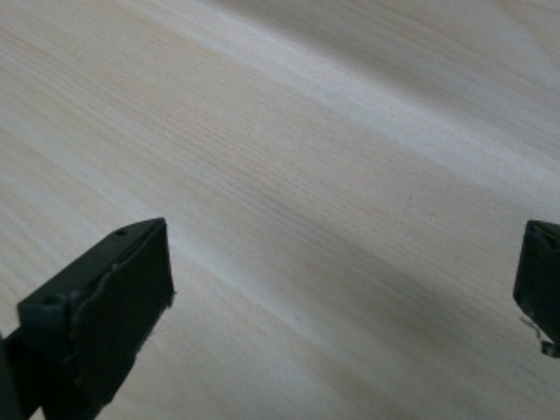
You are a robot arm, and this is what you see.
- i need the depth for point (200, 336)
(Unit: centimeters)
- About 15.0 centimeters.
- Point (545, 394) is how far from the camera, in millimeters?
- Its depth is about 117 millimeters.
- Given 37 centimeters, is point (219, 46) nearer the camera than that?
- Yes
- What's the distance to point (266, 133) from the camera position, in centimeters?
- Close to 15.7 centimeters.
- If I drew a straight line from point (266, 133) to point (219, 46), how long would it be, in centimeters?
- About 4.8 centimeters apart.
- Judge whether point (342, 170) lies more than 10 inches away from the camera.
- No
